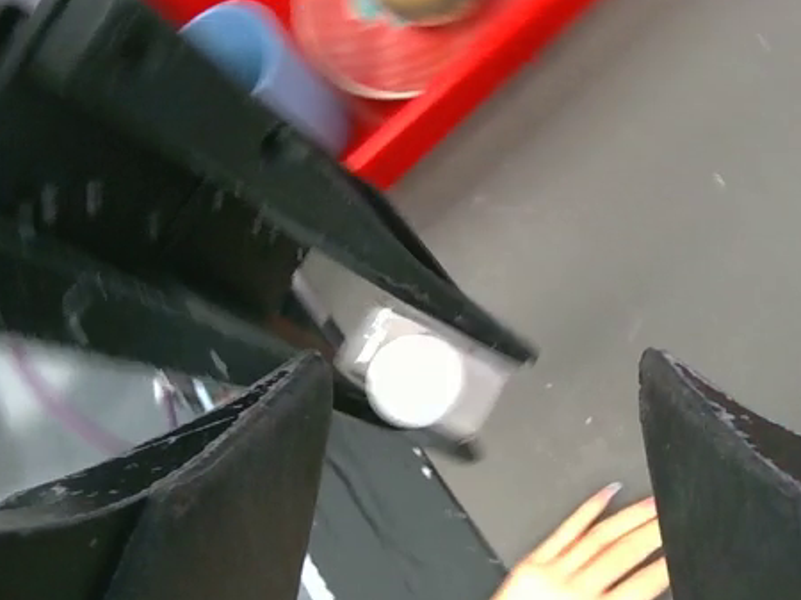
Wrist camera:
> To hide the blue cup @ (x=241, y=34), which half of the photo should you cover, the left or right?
left
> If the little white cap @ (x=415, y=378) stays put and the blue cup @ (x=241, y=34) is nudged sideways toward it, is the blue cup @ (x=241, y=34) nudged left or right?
right
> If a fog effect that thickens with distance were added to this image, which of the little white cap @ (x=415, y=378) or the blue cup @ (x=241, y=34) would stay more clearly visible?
the little white cap
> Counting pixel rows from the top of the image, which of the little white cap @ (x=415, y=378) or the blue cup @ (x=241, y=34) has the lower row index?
the blue cup
